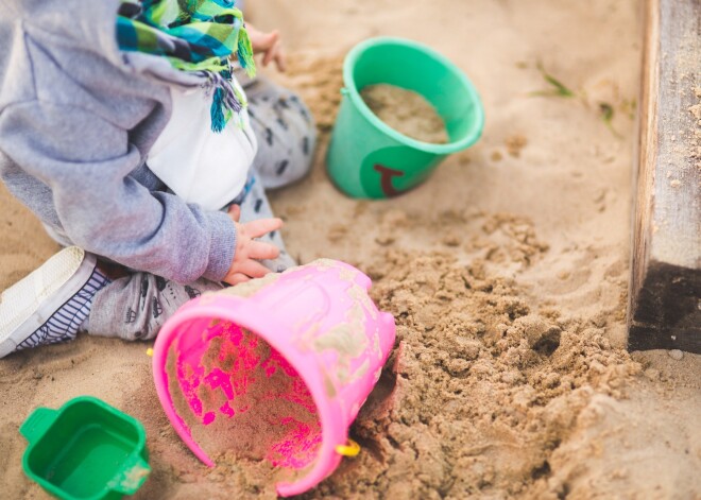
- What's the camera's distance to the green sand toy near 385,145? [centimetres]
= 96.7
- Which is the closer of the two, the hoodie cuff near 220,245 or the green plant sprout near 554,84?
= hoodie cuff
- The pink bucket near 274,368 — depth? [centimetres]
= 85.9
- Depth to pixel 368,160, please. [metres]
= 0.998
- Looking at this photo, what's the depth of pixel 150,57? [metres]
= 0.729
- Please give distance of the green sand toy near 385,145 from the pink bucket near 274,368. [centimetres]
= 25.1
